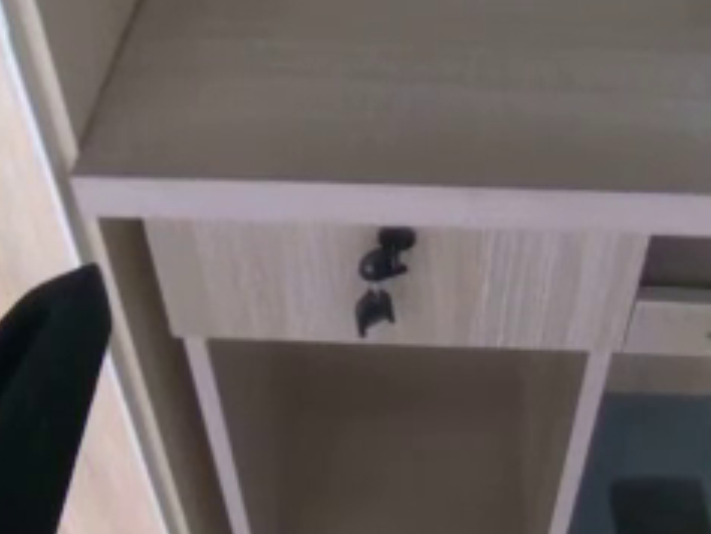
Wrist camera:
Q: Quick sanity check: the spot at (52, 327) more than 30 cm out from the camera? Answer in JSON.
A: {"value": false}
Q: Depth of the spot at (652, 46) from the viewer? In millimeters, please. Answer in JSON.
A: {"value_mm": 628}
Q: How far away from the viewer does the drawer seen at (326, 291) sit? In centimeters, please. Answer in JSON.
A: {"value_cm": 61.1}
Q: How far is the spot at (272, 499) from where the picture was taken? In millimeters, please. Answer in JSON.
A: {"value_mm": 959}
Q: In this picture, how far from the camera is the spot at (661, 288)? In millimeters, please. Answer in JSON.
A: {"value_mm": 616}
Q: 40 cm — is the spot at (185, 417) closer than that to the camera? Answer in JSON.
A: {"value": false}
